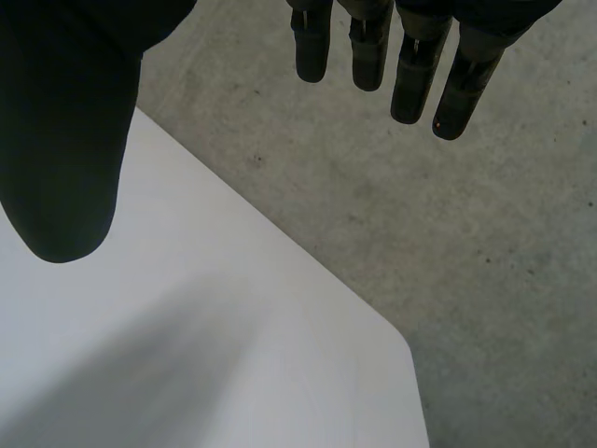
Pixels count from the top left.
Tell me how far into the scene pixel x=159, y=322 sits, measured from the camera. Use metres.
0.323 metres from the camera.
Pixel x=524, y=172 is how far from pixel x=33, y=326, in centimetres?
That's roughly 67.9 centimetres.
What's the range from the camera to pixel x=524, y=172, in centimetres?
About 60.3 centimetres.
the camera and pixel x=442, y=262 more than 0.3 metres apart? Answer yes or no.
Yes
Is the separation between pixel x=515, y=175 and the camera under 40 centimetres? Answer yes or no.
No
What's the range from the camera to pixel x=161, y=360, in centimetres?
Close to 29.3 centimetres.
